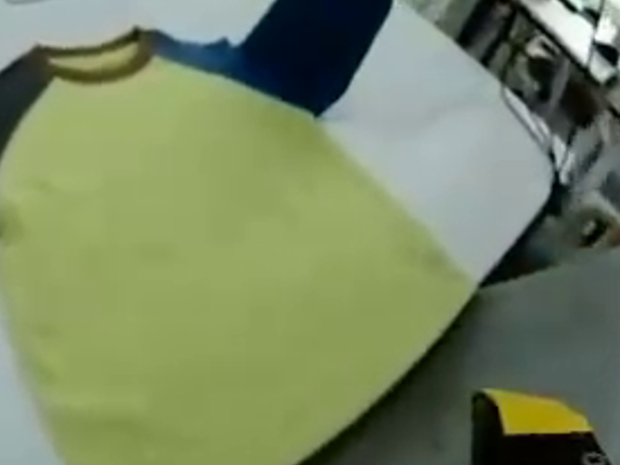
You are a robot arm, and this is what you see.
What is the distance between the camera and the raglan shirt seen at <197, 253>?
~34.8 centimetres
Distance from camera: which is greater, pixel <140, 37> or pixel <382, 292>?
pixel <140, 37>
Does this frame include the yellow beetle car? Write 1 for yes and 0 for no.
0
